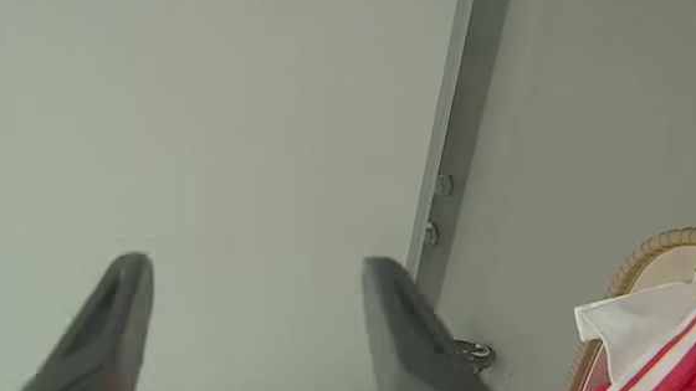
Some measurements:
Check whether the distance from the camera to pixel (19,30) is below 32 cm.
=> No
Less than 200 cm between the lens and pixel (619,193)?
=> Yes
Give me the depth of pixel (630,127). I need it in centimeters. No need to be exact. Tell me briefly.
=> The picture puts pixel (630,127) at a depth of 66 cm.
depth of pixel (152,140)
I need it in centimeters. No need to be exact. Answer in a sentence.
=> The distance from the camera to pixel (152,140) comes out to 73 cm.
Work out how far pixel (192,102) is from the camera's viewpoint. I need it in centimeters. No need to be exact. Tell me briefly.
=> The camera is separated from pixel (192,102) by 73 cm.
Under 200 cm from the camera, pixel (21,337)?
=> Yes
